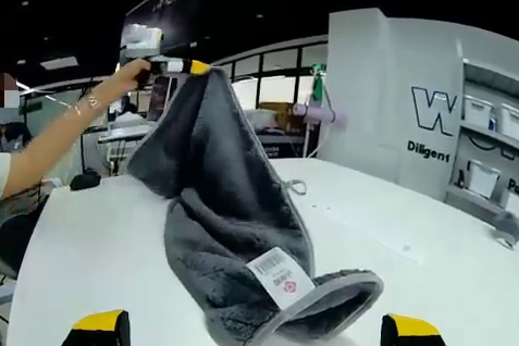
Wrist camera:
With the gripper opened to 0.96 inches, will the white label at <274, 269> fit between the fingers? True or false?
false
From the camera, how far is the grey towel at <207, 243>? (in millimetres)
290 millimetres
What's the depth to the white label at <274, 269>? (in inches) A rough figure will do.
6 inches
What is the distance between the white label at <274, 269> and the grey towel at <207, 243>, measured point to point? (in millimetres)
162 millimetres
